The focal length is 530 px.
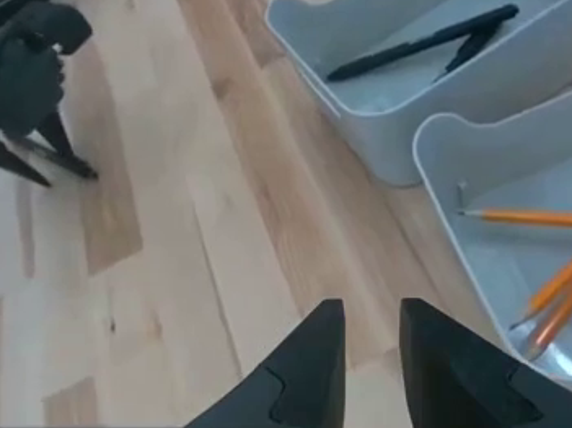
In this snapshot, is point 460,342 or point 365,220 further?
point 365,220

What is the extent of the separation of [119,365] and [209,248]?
0.094 metres

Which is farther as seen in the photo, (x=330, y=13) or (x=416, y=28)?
(x=416, y=28)

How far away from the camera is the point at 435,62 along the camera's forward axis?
376mm

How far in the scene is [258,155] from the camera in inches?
15.47

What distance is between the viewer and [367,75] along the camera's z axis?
15.48 inches

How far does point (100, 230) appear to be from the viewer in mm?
411

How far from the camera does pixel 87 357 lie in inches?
13.95

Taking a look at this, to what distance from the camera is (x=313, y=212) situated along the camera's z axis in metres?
0.350

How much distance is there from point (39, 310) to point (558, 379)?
13.39 inches

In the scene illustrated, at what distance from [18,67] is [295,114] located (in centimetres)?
18.7

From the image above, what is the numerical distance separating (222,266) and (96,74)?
0.903 ft

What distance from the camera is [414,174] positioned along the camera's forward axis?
1.053ft

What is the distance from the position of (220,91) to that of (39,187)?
0.174 m

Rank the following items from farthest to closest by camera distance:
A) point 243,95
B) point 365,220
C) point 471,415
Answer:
point 243,95 > point 365,220 > point 471,415

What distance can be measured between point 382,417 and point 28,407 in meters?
0.232

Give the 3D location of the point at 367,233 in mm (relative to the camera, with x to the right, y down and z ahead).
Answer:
(51, 12, 328)

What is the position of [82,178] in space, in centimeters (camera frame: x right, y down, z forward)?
(-16.7, -2.9, 44.9)

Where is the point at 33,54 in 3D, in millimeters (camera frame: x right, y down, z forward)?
(-164, -104, 357)

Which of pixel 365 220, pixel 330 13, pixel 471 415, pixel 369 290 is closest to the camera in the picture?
pixel 471 415

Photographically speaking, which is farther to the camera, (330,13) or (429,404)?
(330,13)

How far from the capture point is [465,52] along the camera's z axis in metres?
0.362

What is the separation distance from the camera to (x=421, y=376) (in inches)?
3.38
